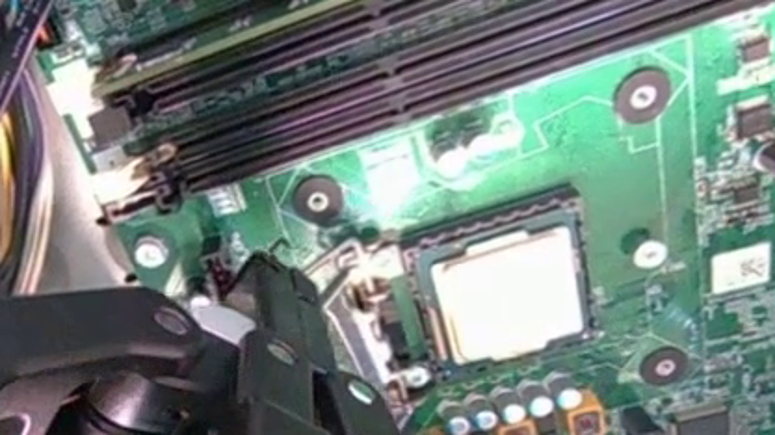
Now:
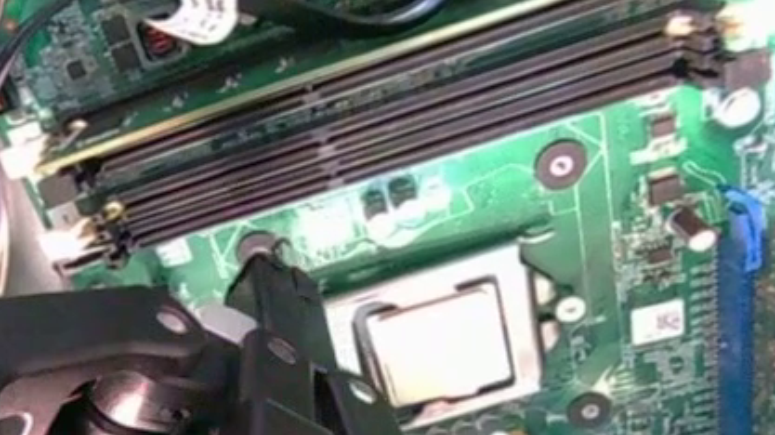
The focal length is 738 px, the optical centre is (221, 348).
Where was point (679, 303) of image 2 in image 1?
[765, 248]
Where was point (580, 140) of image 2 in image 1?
[665, 68]
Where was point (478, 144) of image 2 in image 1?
[558, 71]
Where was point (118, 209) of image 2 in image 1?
[170, 150]
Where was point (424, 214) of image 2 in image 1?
[494, 153]
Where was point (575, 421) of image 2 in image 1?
[648, 378]
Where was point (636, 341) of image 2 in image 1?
[717, 289]
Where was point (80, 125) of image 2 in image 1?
[132, 58]
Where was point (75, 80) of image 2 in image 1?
[125, 13]
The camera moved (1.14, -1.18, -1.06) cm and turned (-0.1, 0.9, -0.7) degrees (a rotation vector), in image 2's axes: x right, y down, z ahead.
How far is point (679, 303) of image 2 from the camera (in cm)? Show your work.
In image 1: (765, 248)
Lens distortion: small
With the camera's turn undone = (765, 248) rotated by (0.1, -0.9, 0.7) degrees = (749, 254)
Parallax in x = 749 − 679 = 70 px
Pixels from centre = 749 − 221 = 528 px
Depth = (focal length × move right − pixels from centre × move ahead) / parallax = (738 × 1.14 − 528 × (-1.06)) / 70 = (841.32 − (-559.68)) / 70 = 1401 / 70 = 20.0 cm
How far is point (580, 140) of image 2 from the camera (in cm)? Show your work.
In image 1: (665, 68)
Lens distortion: small
With the camera's turn undone = (665, 68) rotated by (0.1, -0.9, 0.7) degrees = (653, 74)
Parallax in x = 653 − 580 = 73 px
Pixels from centre = 653 − 221 = 432 px
Depth = (focal length × move right − pixels from centre × move ahead) / parallax = (738 × 1.14 − 432 × (-1.06)) / 73 = (841.32 − (-457.92)) / 73 = 1299.24 / 73 = 17.8 cm
